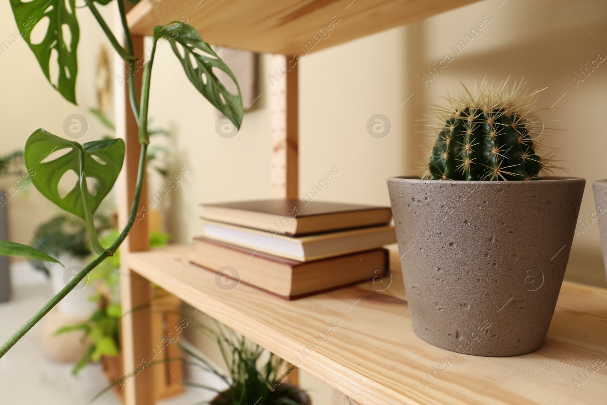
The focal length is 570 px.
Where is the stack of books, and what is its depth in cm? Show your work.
Location: (296, 245)
Opposite edges: (197, 241), (396, 241)
Apparent size = 396 − 197 = 199 px
Physical size ≈ 19.2 cm
Distance = focal length × physical size / apparent size = 570 × 19.2 / 199 = 55.0 cm
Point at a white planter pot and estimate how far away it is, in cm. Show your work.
Location: (76, 294)
Opposite edges: (60, 255), (82, 315)
Apparent size = √((82 − 60)² + (315 − 255)²) = 64 px
Physical size ≈ 17.1 cm
Distance = focal length × physical size / apparent size = 570 × 17.1 / 64 = 152.3 cm
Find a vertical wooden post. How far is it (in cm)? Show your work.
Location: (285, 137)
Opposite edges: (282, 54), (290, 382)
Apparent size = √((290 − 282)² + (382 − 54)²) = 328 px
Physical size ≈ 42.9 cm
Distance = focal length × physical size / apparent size = 570 × 42.9 / 328 = 74.6 cm
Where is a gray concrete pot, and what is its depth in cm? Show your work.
Location: (484, 259)
Opposite edges: (431, 343), (533, 181)
Apparent size = √((533 − 431)² + (343 − 181)²) = 191 px
Physical size ≈ 13.1 cm
Distance = focal length × physical size / apparent size = 570 × 13.1 / 191 = 39.1 cm
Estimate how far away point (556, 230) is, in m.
0.384
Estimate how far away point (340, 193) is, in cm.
78.3
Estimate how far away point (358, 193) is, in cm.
74.8
